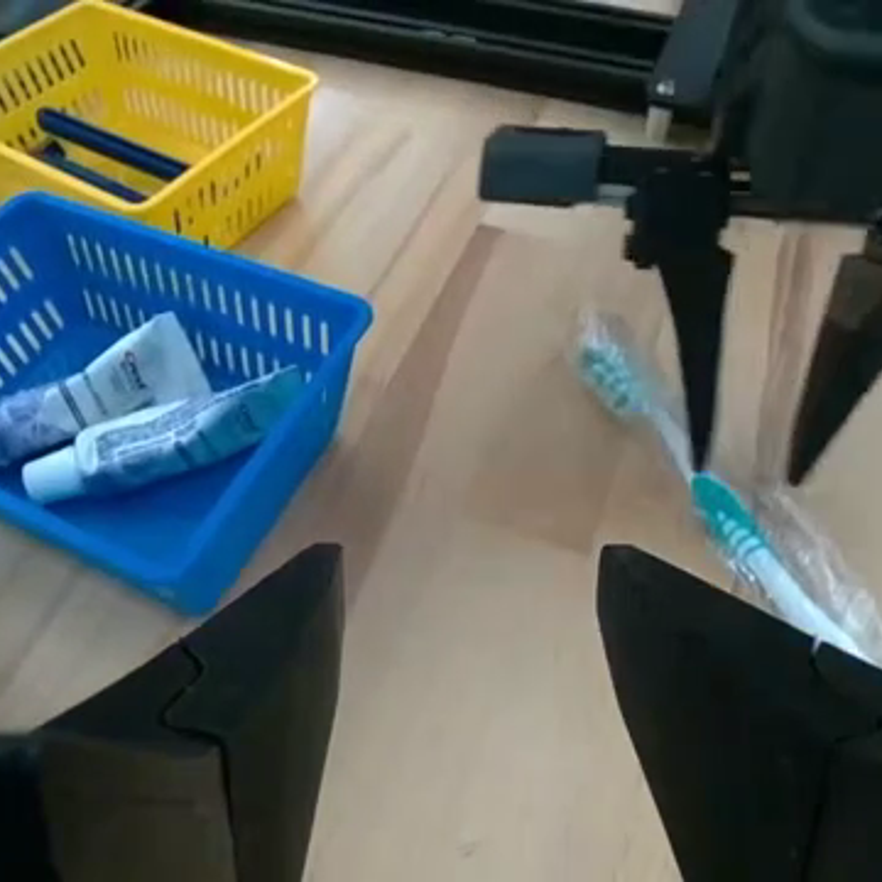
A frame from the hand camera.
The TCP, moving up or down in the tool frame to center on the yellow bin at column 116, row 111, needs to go 0.081 meters up.
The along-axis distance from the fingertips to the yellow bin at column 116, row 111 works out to 0.351 meters.
